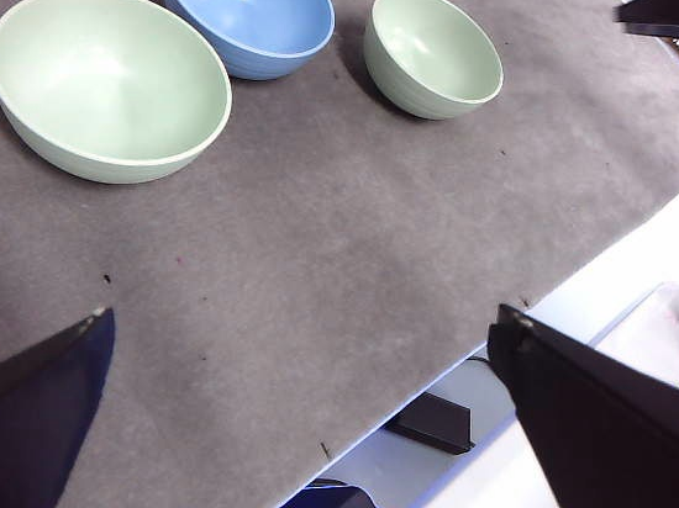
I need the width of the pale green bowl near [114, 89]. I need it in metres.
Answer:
0.138 metres
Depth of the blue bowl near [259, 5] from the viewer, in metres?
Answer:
0.492 metres
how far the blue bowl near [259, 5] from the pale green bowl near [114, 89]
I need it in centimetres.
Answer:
17.0 centimetres
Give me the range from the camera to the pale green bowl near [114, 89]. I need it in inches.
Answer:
15.2 inches
